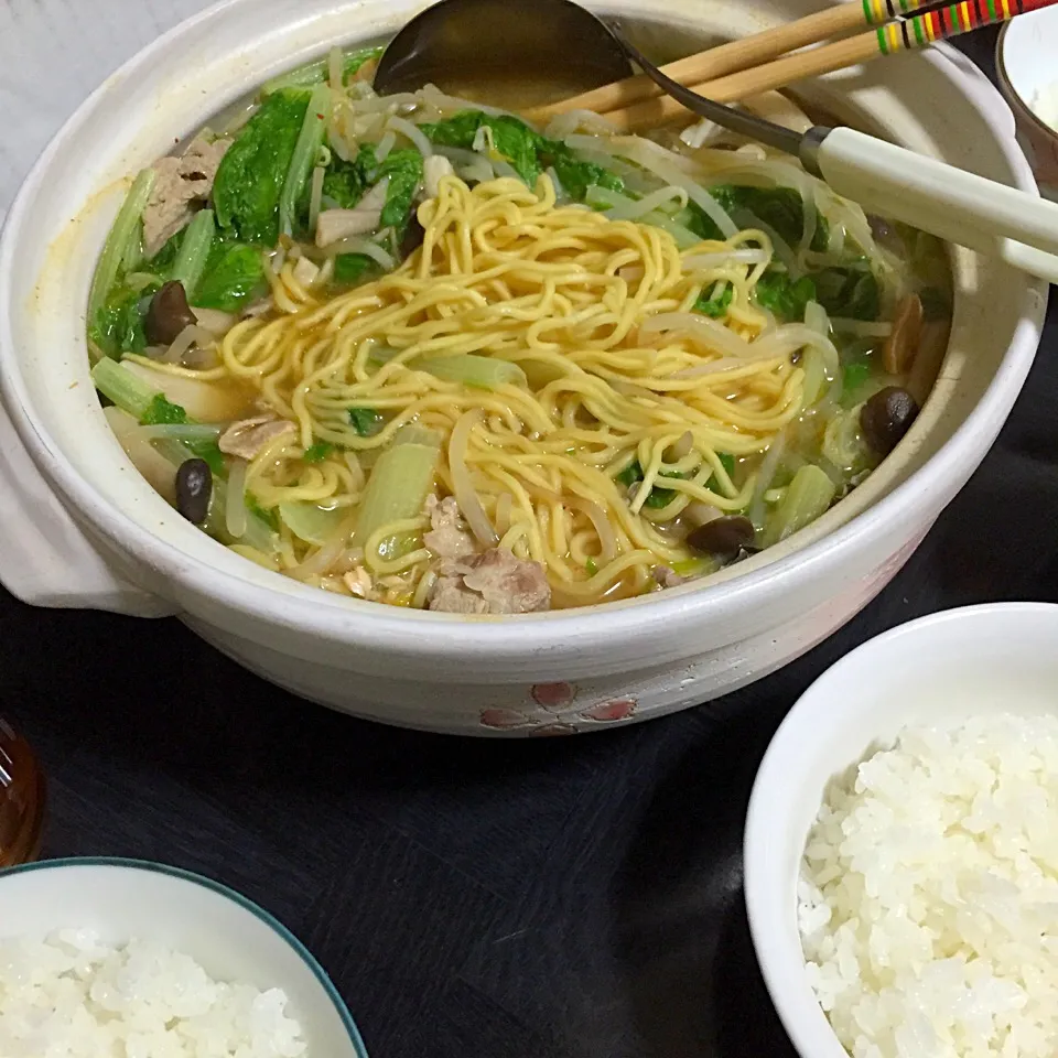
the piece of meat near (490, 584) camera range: 15.7 in.
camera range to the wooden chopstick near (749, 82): 18.3 in.
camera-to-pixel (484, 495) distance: 16.9 in.
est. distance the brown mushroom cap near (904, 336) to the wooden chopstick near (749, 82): 3.6 in.
